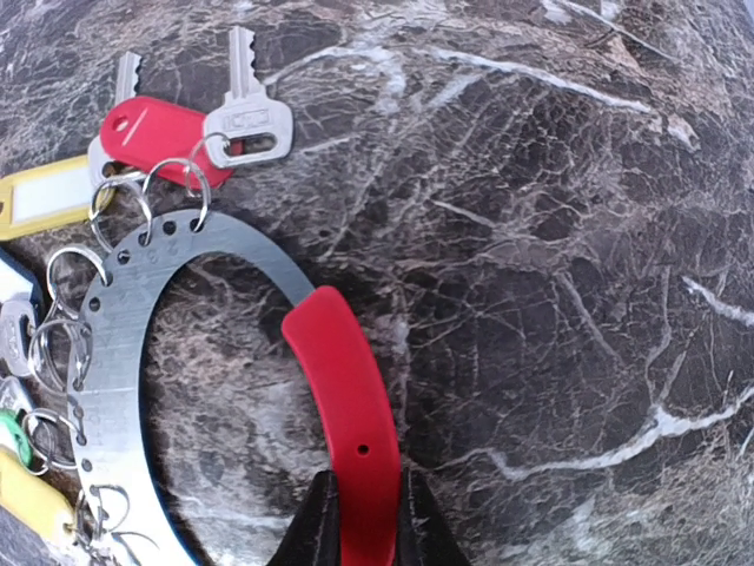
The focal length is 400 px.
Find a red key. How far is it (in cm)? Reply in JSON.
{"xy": [147, 130], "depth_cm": 10.2}
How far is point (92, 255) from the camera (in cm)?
10.0
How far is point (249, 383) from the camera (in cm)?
9.9
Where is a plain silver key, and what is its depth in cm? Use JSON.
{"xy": [247, 114], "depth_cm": 10.3}
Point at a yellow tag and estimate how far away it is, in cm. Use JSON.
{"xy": [45, 197], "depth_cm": 9.4}
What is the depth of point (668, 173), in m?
0.11
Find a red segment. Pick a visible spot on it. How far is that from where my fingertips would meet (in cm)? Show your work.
Where the fingertips would meet: at (367, 489), depth: about 9.4 cm
Red segment: at (323, 333), depth: about 9.4 cm
Forward = object depth - fingertip depth = 9.4 - 9.4 = 0.0 cm
Right of the fingertips: about -1.0 cm
Down from the fingertips: about -4.0 cm
Distance = sqrt(forward^2 + right^2 + down^2) = sqrt(0.0^2 + (-1.0)^2 + (-4.0)^2) = 4.1 cm
